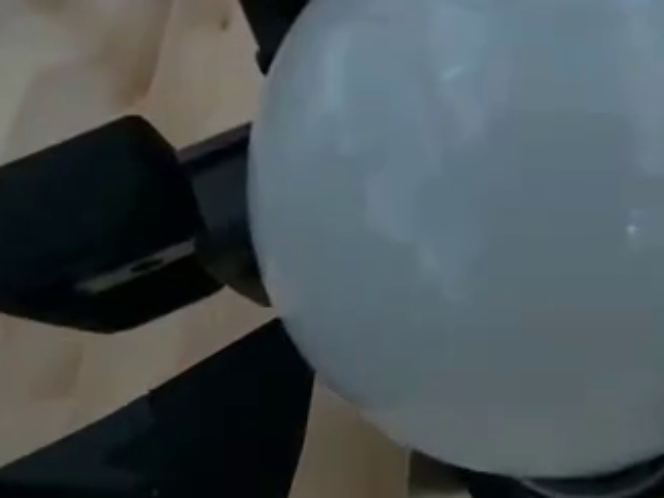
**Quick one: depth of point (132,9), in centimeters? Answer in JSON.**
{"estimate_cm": 40.9}

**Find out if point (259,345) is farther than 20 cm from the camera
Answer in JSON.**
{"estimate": false}

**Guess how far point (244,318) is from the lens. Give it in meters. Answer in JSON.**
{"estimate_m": 0.247}

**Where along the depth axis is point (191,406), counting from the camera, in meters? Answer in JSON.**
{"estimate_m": 0.075}

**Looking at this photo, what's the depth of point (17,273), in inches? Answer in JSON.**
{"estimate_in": 4.9}

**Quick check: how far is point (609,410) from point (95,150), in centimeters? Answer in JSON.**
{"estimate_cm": 10.2}

